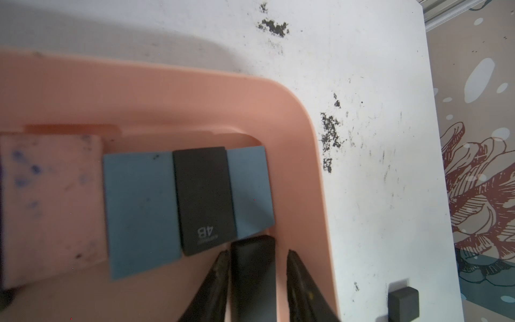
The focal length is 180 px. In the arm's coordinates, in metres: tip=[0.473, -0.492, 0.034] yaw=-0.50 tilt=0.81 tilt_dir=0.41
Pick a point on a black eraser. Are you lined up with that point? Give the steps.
Black eraser: pixel (252, 276)
Spot straight below the gripper: (254, 258)
Offset right in the image ≈ -0.001 m
Offset up in the image ≈ -0.009 m
Image right, in the arm's axes = (cos(yaw), sin(yaw)) = (cos(-0.50), sin(-0.50)) = (0.878, -0.479)
Image up, in the arm's axes = (-sin(yaw), cos(yaw)) = (0.479, 0.878)
Move = offset right × image right + offset up × image up = -0.001 × (0.878, -0.479) + (-0.009) × (0.479, 0.878) = (-0.005, -0.007) m
Target = tip + move = (0.473, -0.492) + (-0.005, -0.007) = (0.468, -0.499) m
Length of the move = √((-0.005)² + (-0.007)²) = 0.009 m
Lined up (within 0.02 m)? 0.009 < 0.02, so yes
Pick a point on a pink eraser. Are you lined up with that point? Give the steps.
Pink eraser: pixel (49, 206)
Spot straight below the gripper: (254, 258)
Offset right in the image ≈ -0.079 m
Offset up in the image ≈ 0.030 m
Image right, in the arm's axes = (cos(yaw), sin(yaw)) = (cos(-0.50), sin(-0.50)) = (0.878, -0.479)
Image up, in the arm's axes = (-sin(yaw), cos(yaw)) = (0.479, 0.878)
Move = offset right × image right + offset up × image up = -0.079 × (0.878, -0.479) + 0.030 × (0.479, 0.878) = (-0.055, 0.064) m
Target = tip + move = (0.473, -0.492) + (-0.055, 0.064) = (0.418, -0.428) m
Length of the move = √((-0.055)² + 0.064²) = 0.084 m
Lined up (within 0.02 m)? 0.084 ≥ 0.02, so no
